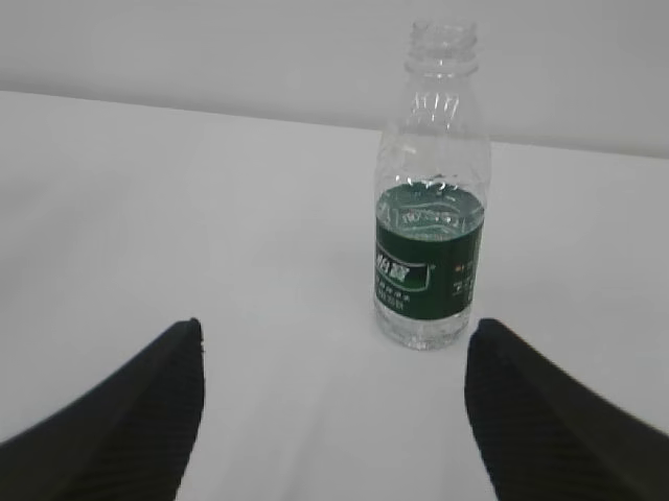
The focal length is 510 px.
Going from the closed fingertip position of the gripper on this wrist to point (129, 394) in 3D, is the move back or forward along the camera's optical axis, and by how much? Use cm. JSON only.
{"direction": "back", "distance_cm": 3.6}

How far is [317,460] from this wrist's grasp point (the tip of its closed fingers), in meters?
0.15

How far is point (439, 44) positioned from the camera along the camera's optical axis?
22.2 cm

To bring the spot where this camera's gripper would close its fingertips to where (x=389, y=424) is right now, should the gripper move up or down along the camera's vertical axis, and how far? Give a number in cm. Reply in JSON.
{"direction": "down", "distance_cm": 7.3}

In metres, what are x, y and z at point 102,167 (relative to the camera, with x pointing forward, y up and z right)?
(0.494, 0.062, -0.224)

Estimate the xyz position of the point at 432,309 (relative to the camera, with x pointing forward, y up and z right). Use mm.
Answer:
(277, -42, 51)

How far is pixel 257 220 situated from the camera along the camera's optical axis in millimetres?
416

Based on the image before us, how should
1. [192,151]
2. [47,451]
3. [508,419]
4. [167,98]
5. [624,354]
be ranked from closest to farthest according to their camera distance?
[47,451] < [508,419] < [624,354] < [192,151] < [167,98]

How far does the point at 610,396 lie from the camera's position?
0.896 ft

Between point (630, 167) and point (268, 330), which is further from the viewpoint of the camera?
point (630, 167)

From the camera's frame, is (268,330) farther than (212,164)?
No

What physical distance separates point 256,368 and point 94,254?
0.569ft

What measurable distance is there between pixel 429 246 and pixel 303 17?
1.186 feet

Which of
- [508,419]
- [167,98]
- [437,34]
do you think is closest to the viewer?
[508,419]

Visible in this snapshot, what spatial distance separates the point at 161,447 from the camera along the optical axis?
0.310 ft

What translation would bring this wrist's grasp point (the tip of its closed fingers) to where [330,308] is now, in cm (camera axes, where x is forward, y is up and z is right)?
(21.1, -2.4, -0.3)

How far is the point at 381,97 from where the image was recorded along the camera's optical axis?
0.55 metres

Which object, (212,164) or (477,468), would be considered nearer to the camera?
(477,468)

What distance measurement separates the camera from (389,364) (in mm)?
293

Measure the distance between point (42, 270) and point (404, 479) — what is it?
287mm

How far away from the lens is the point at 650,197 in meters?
0.43

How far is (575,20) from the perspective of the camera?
0.46 metres

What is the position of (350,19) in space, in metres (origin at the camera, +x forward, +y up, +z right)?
(0.513, 0.212, 0.014)

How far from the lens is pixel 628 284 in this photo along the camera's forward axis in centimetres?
34.5

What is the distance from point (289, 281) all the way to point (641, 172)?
33.9 cm

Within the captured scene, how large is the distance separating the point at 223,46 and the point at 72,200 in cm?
24.0

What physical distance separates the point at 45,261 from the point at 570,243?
0.39 meters
